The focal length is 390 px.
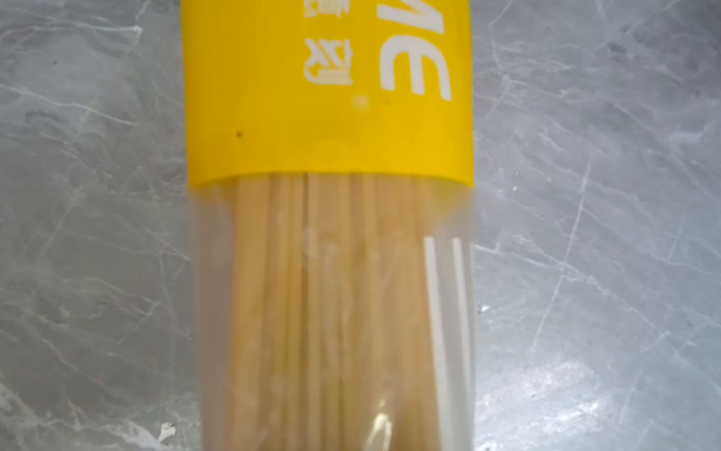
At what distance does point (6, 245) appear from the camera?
14.8 centimetres

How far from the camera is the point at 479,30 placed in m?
0.17

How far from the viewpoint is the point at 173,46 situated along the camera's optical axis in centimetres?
15.7

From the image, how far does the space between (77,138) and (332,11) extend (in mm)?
133

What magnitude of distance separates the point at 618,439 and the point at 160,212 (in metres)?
0.20

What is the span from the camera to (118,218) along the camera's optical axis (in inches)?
5.97

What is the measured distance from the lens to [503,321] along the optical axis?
159mm

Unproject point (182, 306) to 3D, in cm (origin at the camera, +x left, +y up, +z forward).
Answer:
(7.3, -3.1, 15.1)

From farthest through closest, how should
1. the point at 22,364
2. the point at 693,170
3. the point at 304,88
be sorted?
the point at 693,170 → the point at 22,364 → the point at 304,88

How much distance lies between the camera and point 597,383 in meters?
0.16

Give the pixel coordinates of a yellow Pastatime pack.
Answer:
[329, 85]

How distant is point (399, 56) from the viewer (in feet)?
0.27

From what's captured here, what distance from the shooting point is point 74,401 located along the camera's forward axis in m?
0.15

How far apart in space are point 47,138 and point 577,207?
8.57 inches

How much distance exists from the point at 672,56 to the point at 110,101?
23.0 cm

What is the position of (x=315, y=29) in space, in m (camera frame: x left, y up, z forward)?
(0.009, 0.036, 0.078)

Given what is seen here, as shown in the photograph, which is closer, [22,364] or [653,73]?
[22,364]

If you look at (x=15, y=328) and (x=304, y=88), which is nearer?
(x=304, y=88)
